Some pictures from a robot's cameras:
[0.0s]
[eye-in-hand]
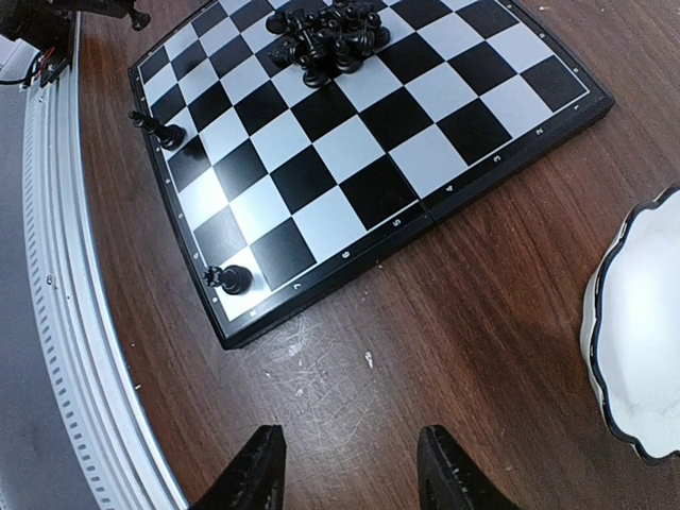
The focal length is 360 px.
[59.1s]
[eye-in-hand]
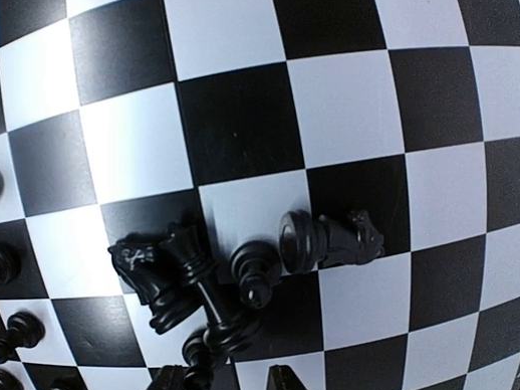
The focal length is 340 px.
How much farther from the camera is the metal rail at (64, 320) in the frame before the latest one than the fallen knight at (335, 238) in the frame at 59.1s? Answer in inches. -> 7.0 inches
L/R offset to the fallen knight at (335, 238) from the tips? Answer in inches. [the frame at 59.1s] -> right by 1.1 inches
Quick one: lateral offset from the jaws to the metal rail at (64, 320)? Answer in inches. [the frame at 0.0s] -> left by 10.5 inches
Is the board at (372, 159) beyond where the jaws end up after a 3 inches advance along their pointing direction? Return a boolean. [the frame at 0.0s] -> true
